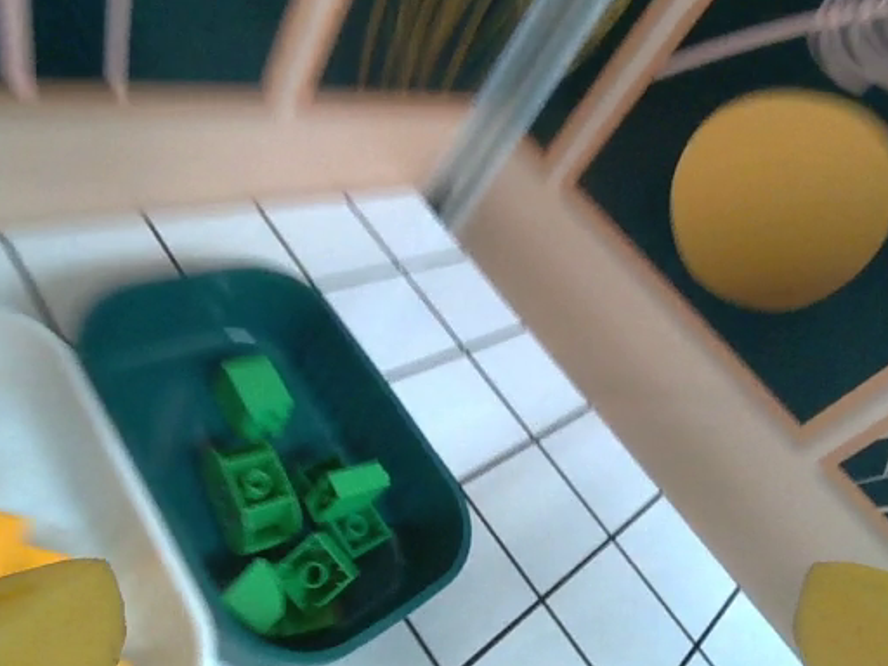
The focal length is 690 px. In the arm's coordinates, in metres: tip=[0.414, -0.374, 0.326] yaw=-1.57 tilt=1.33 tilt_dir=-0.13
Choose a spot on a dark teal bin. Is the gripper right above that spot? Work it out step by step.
Dark teal bin: pixel (436, 472)
Spot straight below the gripper: below the picture
Offset right in the picture ≈ 0.110 m
Offset up in the picture ≈ 0.216 m
Picture right, in the arm's axes = (cos(yaw), sin(yaw)) = (cos(-1.57), sin(-1.57)) = (0.001, -1.000)
Picture up, in the arm's axes = (-sin(yaw), cos(yaw)) = (1.000, 0.001)
Move = offset right × picture right + offset up × picture up = 0.110 × (0.001, -1.000) + 0.216 × (1.000, 0.001) = (0.216, -0.110) m
Target = tip + move = (0.414, -0.374) + (0.216, -0.110) = (0.630, -0.484) m
Distance to move = √(0.216² + (-0.110)²) = 0.242 m
Lined up (within 0.02 m)? 0.242 ≥ 0.02, so no
